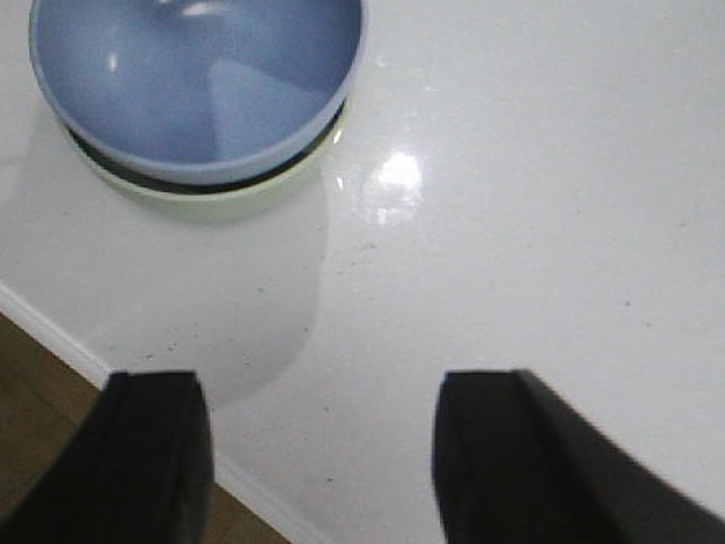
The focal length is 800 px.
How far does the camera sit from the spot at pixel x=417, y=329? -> 369 mm
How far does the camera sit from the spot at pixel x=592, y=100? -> 432 mm
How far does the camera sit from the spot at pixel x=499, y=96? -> 429 mm
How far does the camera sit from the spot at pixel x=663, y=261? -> 394 mm
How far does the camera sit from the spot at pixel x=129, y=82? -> 383 mm
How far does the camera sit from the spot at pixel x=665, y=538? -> 76 mm
